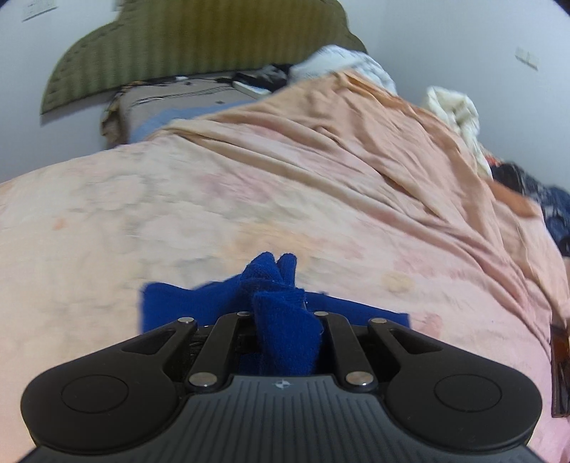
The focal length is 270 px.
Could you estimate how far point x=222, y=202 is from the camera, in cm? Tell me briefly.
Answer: Roughly 35.9 centimeters.
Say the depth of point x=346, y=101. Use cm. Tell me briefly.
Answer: 54.5 centimeters or so.
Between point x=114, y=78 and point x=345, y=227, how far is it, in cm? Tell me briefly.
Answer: They're about 122.8 centimeters apart.
